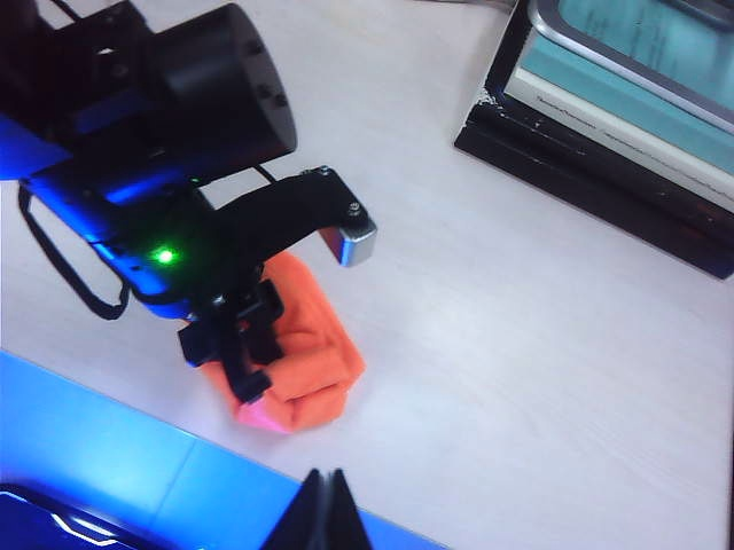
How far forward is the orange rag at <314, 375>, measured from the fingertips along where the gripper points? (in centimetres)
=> 18.0 centimetres
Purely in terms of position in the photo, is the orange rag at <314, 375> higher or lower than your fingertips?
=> higher
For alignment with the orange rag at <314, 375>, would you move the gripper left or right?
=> left
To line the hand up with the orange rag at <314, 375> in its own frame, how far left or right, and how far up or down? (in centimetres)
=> 3.1 centimetres left, then 14.2 centimetres down
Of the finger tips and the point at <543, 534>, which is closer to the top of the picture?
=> the finger tips
